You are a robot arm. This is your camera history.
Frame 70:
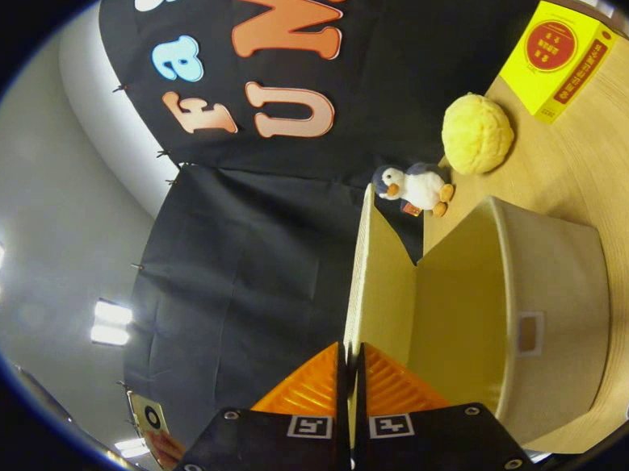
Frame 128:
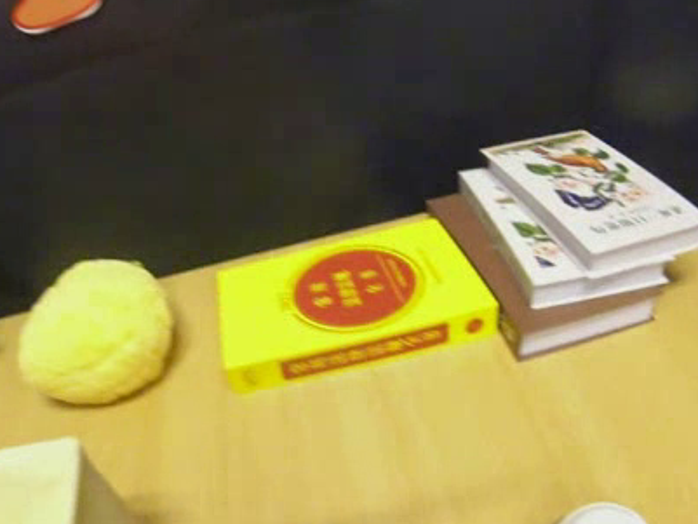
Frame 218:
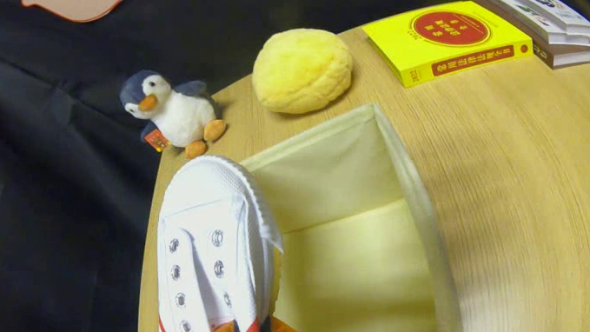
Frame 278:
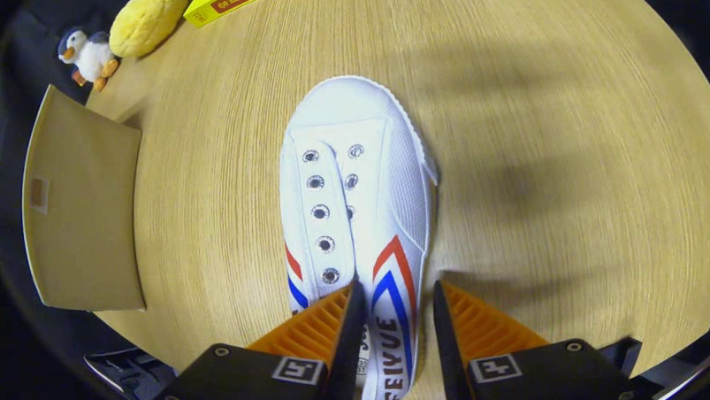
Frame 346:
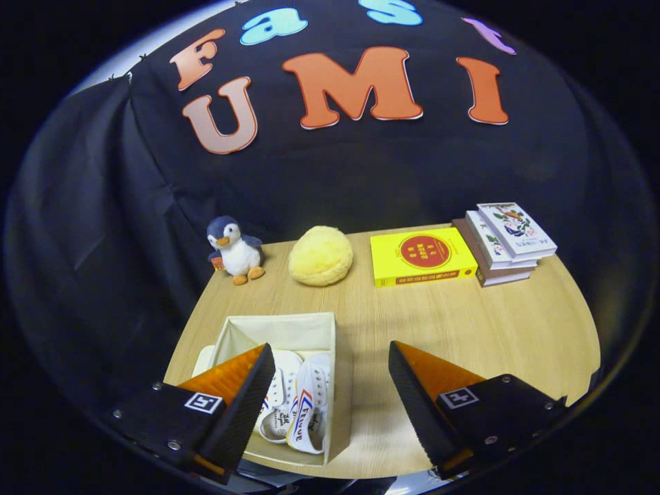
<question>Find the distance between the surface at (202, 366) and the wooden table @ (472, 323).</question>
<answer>24.7 inches</answer>
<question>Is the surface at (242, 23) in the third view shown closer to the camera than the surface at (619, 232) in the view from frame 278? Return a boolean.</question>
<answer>False</answer>
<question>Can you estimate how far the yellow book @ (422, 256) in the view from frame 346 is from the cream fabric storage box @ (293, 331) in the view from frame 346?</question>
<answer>14.8 inches</answer>
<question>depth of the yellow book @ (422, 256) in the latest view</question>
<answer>21.1 inches</answer>
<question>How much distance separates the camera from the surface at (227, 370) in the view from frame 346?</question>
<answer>3.9 inches</answer>
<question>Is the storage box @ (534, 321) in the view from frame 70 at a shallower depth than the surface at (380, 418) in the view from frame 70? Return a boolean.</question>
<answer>False</answer>
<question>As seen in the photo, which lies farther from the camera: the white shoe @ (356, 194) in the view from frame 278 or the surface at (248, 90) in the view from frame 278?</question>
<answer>The surface at (248, 90) in the view from frame 278</answer>
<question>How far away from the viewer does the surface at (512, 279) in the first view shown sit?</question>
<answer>5.2 inches</answer>
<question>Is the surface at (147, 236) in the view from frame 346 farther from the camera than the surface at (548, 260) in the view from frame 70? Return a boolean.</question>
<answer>True</answer>
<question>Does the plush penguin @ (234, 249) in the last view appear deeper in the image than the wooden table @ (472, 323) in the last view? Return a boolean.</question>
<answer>True</answer>
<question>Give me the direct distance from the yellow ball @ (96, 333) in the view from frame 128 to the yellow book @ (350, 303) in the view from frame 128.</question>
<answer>9.5 inches</answer>
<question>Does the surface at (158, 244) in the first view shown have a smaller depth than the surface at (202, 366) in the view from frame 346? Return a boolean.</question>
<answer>False</answer>
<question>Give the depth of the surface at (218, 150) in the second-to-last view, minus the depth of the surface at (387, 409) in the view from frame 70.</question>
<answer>6.6 inches</answer>
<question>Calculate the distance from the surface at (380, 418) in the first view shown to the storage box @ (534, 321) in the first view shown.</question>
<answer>5.2 inches</answer>
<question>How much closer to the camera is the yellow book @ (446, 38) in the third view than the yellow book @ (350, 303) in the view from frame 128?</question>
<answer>7.1 inches</answer>
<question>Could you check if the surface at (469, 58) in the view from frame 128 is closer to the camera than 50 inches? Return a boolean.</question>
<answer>True</answer>
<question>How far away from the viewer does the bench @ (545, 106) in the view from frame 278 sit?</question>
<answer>6.2 inches</answer>
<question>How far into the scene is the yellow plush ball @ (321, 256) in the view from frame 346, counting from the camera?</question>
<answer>20.7 inches</answer>
